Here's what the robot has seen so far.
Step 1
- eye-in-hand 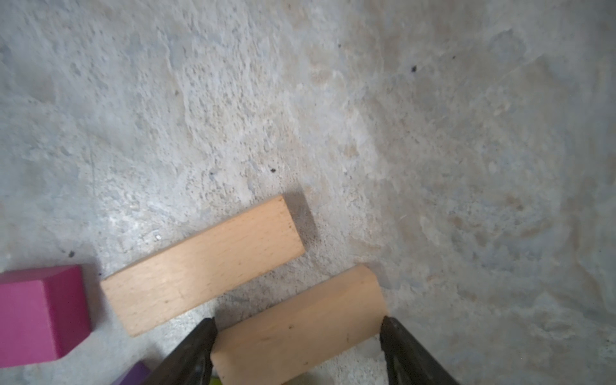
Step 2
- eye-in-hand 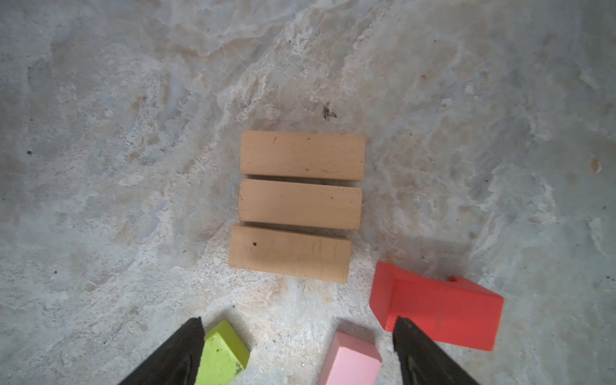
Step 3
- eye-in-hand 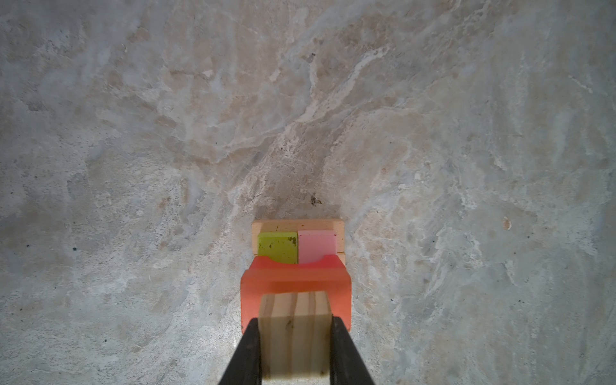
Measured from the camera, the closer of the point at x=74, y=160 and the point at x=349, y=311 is the point at x=349, y=311.
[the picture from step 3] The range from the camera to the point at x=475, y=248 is 20 cm.
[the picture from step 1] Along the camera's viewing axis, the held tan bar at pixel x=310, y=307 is 9 cm out.
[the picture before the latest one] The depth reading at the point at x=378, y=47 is 14 cm.
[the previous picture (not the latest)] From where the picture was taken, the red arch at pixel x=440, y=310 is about 12 cm away.
